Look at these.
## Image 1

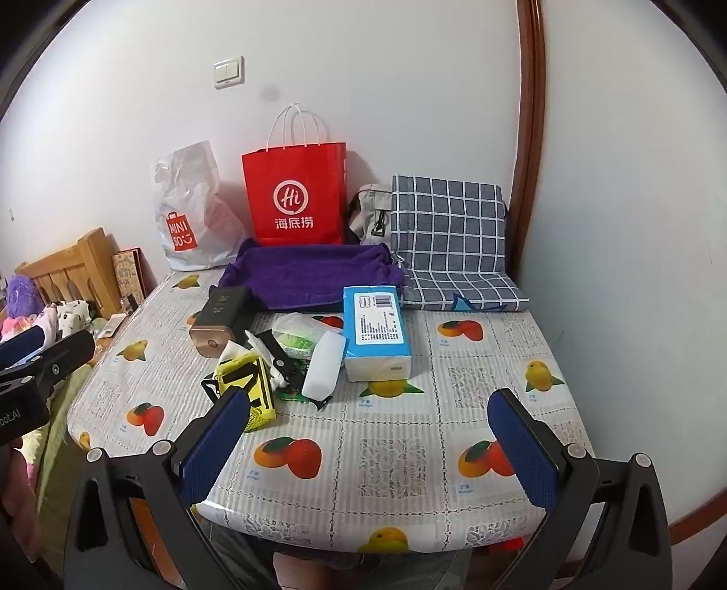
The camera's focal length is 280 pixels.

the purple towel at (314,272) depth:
615 millimeters
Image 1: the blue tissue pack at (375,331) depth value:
387 millimeters
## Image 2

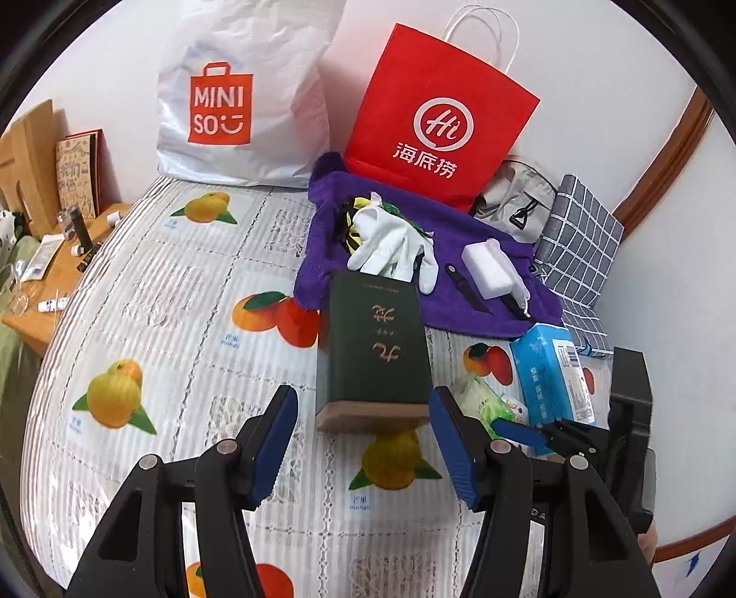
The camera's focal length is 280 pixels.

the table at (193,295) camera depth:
236 millimeters
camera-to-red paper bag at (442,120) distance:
306 millimeters
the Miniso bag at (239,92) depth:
198 millimeters
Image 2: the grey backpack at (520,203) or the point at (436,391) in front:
the point at (436,391)
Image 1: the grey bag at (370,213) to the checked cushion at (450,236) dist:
195 millimeters
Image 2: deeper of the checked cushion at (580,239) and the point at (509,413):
the checked cushion at (580,239)
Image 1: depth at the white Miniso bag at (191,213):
519 millimeters
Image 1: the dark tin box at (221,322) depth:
392 millimeters
